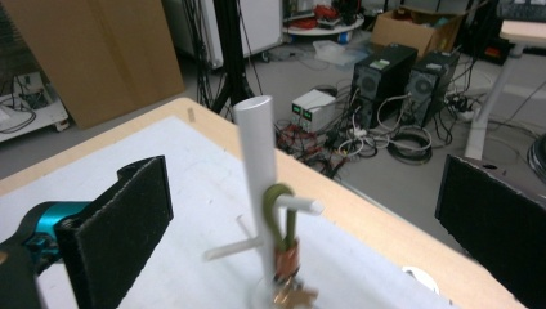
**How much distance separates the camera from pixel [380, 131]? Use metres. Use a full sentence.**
The distance from the camera to pixel [380, 131] is 1.58 m.

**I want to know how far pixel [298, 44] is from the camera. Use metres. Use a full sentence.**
Along the camera's viewing axis, pixel [298, 44] is 2.72 m out.

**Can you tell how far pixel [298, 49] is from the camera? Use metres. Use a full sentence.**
Relative to the camera, pixel [298, 49] sits at a depth of 2.61 m.

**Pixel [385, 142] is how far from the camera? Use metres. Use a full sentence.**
The range from the camera to pixel [385, 142] is 1.51 m.

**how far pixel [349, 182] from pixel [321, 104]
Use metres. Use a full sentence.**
As the crow flies, pixel [349, 182] to pixel [321, 104] is 0.48 m.

